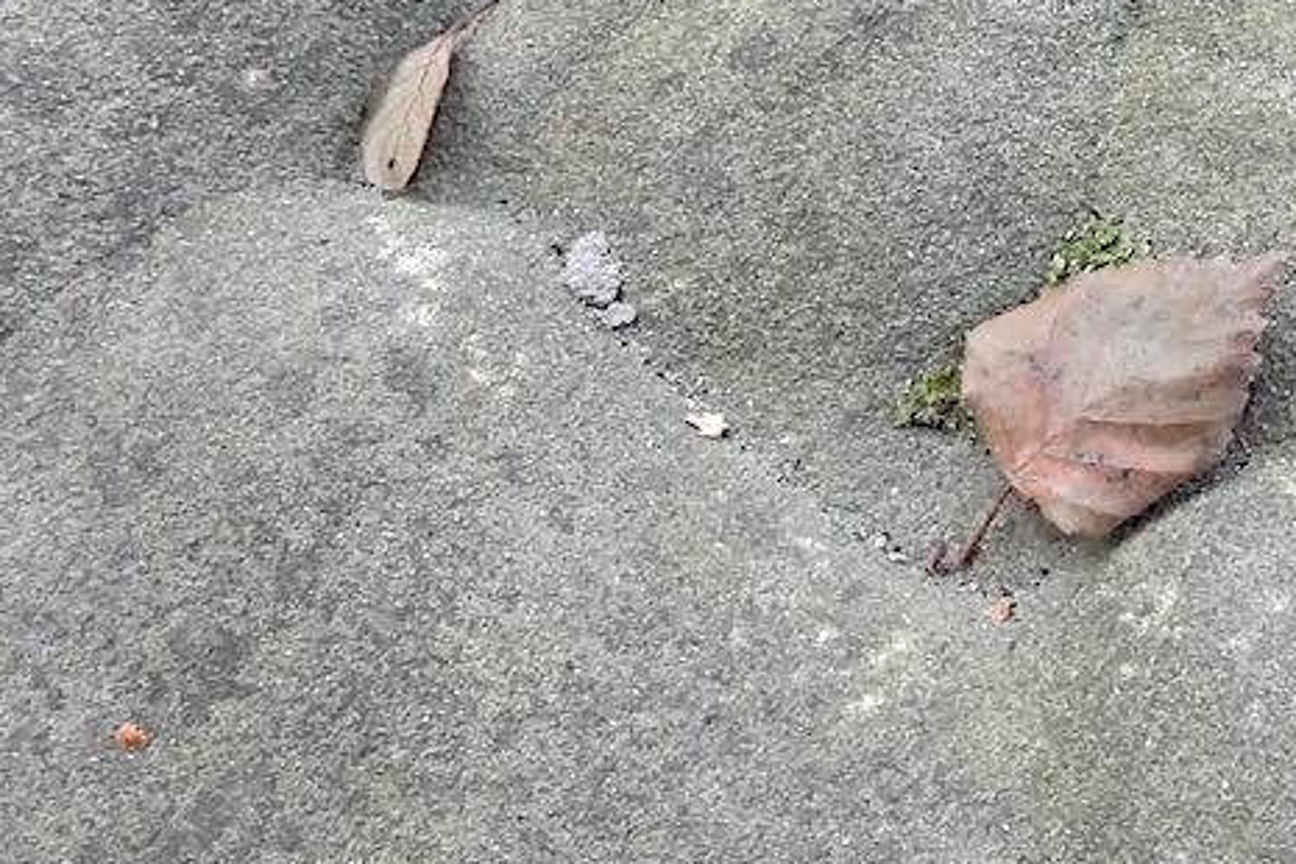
> Where along the depth axis is the orange-brown leaf fragment seen at (1119,383), counting from the camera? Give it in cm.
43.6 centimeters
> Is pixel (497,313) less than 70 centimeters away from where the picture was taken?
Yes
> Pixel (475,71) — depth? Give it in cm.
46.6 centimeters
> distance camera pixel (291,34)
Give it in cm.
45.9 centimeters
> Where along the depth axis is pixel (689,430), counting from the camera? Give it in cm.
44.2 centimeters
> What's the 3D distance pixel (475,71) to the orange-brown leaf fragment seen at (1119,383)? Give it in cm.
10.8 centimeters
> Quick check: how far is pixel (689,430) from pixel (497,313)? Give it in cm.
3.1 centimeters
